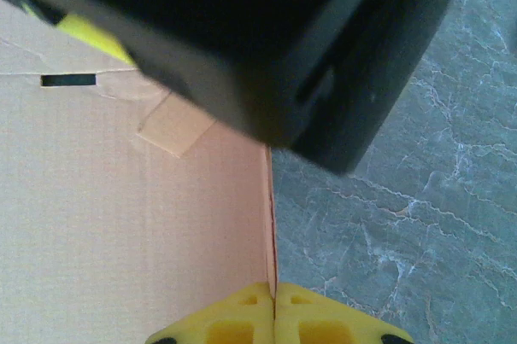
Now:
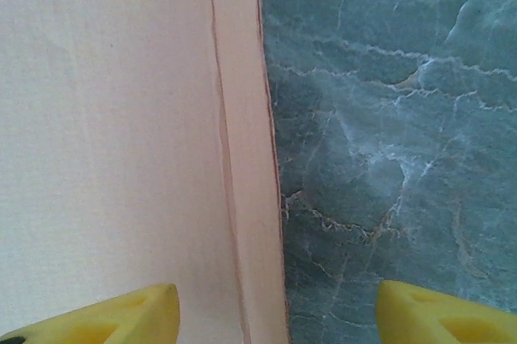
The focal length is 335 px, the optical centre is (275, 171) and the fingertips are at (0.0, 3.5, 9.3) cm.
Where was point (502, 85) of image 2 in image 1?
[451, 222]
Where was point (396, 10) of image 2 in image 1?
[398, 169]
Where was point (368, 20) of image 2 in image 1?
[384, 172]
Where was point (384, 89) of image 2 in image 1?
[389, 214]
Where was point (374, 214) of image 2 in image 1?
[380, 299]
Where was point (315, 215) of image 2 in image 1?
[343, 295]
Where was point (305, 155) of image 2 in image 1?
[341, 251]
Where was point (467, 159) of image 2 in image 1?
[433, 265]
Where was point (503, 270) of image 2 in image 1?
out of view
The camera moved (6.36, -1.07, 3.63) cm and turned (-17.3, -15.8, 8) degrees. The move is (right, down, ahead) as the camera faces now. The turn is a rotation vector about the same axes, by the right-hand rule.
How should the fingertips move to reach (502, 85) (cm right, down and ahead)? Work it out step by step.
Match in image 1: (451, 222)
Lens distortion: small
Corrected for the turn = (451, 222) rotated by (17.3, 15.8, -8) degrees = (596, 81)
Shift in x = 596 − 502 = 94 px
Pixels from centre = 596 − 275 = 321 px
Depth = (focal length × move right − pixels from centre × move ahead) ÷ shift = (335 × 6.36 − 321 × 3.63) ÷ 94 = (2130.6 − 1165.23) ÷ 94 = 965.37 ÷ 94 = 10.3 cm
Right of the camera = (x − centre x) × depth ÷ focal length = (502 − 275) × 10.3 ÷ 335 = 7.0 cm
Down from the camera = (y − centre y) × depth ÷ focal length = (85 − 171) × 10.3 ÷ 335 = -2.6 cm
From the fingertips = (right, down, depth) − fingertips = (7.0, -2.6, 10.3) − (0.0, 3.5, 9.3) = (7.0, -6.1, 1.0) cm
If I closed now, would that point be between the fingertips? no
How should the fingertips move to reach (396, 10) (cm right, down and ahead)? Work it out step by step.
Match in image 1: (398, 169)
Lens distortion: small
Corrected for the turn = (398, 169) rotated by (17.3, 15.8, -8) degrees = (521, 26)
Shift in x = 521 − 396 = 125 px
Pixels from centre = 521 − 275 = 246 px
Depth = (focal length × move right − pixels from centre × move ahead) ÷ shift = (335 × 6.36 − 246 × 3.63) ÷ 125 = (2130.6 − 892.98) ÷ 125 = 1237.62 ÷ 125 = 9.9 cm
Right of the camera = (x − centre x) × depth ÷ focal length = (396 − 275) × 9.9 ÷ 335 = 3.6 cm
Down from the camera = (y − centre y) × depth ÷ focal length = (10 − 171) × 9.9 ÷ 335 = -4.8 cm
From the fingertips = (right, down, depth) − fingertips = (3.6, -4.8, 9.9) − (0.0, 3.5, 9.3) = (3.6, -8.3, 0.6) cm
If I closed now, would that point be between the fingertips? no
